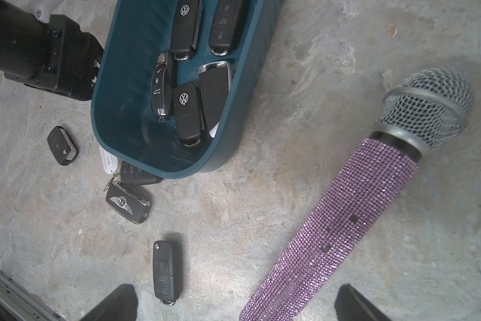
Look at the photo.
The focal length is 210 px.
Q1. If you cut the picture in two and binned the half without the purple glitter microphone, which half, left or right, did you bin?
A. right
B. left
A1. B

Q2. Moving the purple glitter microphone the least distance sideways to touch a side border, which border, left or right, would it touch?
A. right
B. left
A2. A

